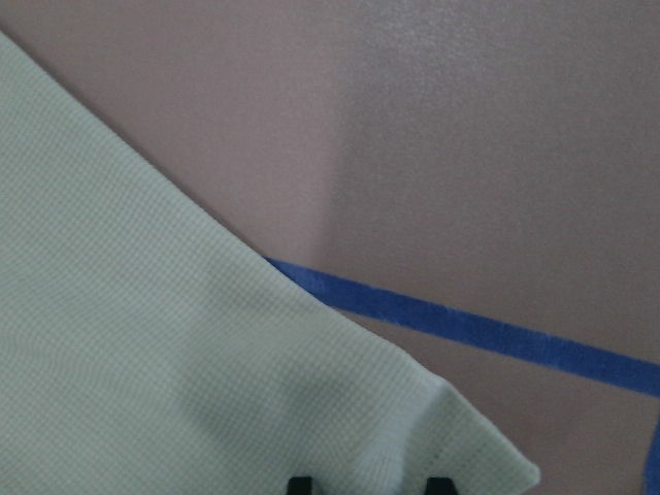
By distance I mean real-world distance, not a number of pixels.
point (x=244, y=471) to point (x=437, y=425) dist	6.2cm
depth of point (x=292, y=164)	15.5cm
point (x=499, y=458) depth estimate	13.9cm
